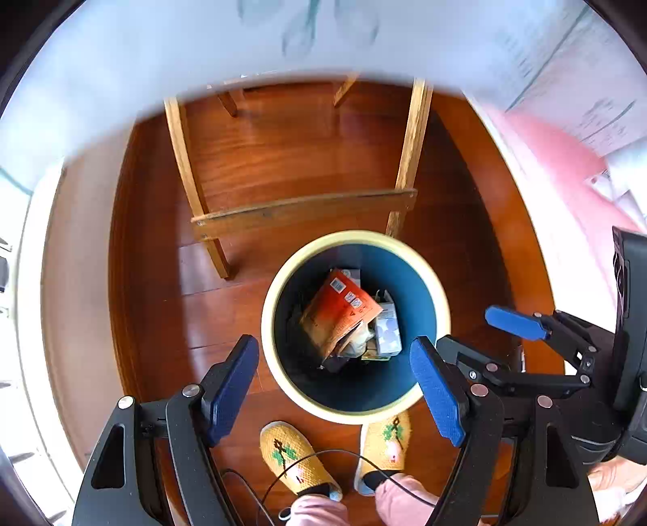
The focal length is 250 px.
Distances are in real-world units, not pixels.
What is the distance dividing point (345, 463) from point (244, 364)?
1.806ft

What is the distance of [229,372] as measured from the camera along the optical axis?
8.1 cm

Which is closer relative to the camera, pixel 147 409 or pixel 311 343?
pixel 147 409

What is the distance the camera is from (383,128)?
0.650 m

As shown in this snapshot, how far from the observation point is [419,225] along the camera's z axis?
0.601m

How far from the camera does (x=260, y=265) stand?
0.528m

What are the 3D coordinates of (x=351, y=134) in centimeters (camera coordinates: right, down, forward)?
(4.6, -40.0, 62.5)

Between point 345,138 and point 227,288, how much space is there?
497 mm

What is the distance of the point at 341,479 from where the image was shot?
454 millimetres

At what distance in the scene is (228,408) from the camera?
0.072 meters

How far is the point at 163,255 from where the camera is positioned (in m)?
0.490

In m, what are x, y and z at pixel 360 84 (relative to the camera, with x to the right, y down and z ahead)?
(0.087, -0.662, 0.678)

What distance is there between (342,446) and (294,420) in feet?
0.420

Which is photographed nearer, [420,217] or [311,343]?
[311,343]

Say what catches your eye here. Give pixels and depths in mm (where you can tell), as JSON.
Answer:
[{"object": "orange packet", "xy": [344, 307], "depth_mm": 345}, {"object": "thin black cable", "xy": [334, 450]}, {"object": "cross rail", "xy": [303, 213], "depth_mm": 395}]

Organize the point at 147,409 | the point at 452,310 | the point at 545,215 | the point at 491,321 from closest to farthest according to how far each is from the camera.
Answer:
the point at 147,409 → the point at 491,321 → the point at 545,215 → the point at 452,310

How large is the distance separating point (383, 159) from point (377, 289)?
0.406 m

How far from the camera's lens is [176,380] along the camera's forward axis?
1.470ft
